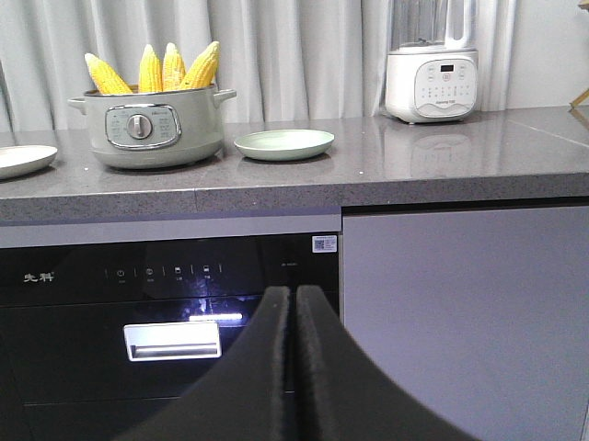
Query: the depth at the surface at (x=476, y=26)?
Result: 125.2 cm.
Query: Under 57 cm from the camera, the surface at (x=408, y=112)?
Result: no
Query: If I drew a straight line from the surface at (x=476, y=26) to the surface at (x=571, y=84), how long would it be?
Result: Estimated: 33.7 cm.
